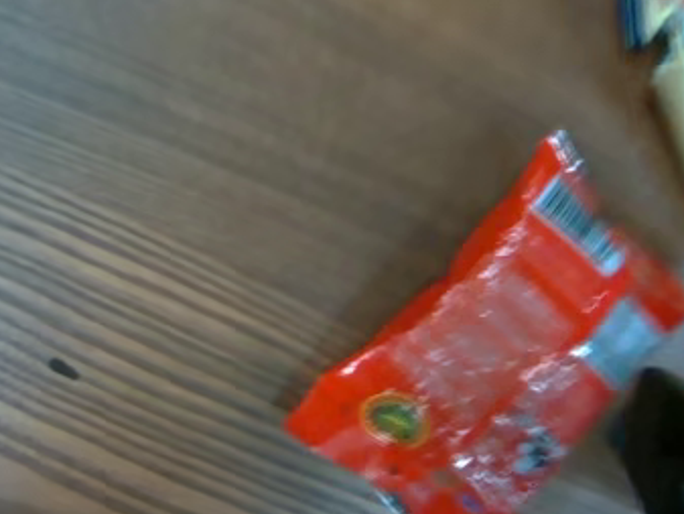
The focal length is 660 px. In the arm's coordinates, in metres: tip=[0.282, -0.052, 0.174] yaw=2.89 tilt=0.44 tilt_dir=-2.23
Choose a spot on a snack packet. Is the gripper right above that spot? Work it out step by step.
Snack packet: at (455, 407)
Going straight down, the gripper lands at: (219, 229)
Offset right in the picture ≈ 0.096 m
Offset up in the picture ≈ -0.073 m
Picture right, in the arm's axes = (cos(yaw), sin(yaw)) = (cos(2.89), sin(2.89)) = (-0.969, 0.249)
Picture up, in the arm's axes = (-sin(yaw), cos(yaw)) = (-0.249, -0.969)
Move = offset right × picture right + offset up × picture up = 0.096 × (-0.969, 0.249) + (-0.073) × (-0.249, -0.969) = (-0.075, 0.095) m
Target = tip + move = (0.282, -0.052) + (-0.075, 0.095) = (0.207, 0.043) m
Distance to move = √((-0.075)² + 0.095²) = 0.121 m
Lined up (within 0.02 m)? 0.121 ≥ 0.02, so no
